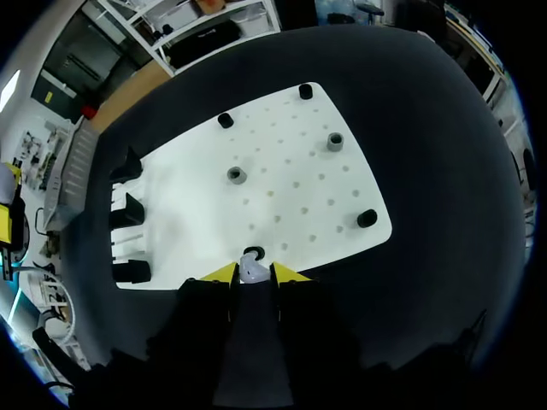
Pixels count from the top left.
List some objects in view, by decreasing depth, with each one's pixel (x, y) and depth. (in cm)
- black plastic bracket: [132, 168]; 16.6 cm
- black plastic bracket: [132, 214]; 14.1 cm
- gray cylindrical peg: [236, 175]; 13.7 cm
- white perforated board: [290, 178]; 13.3 cm
- black plastic bracket: [132, 272]; 12.6 cm
- gray cylindrical peg: [335, 140]; 12.4 cm

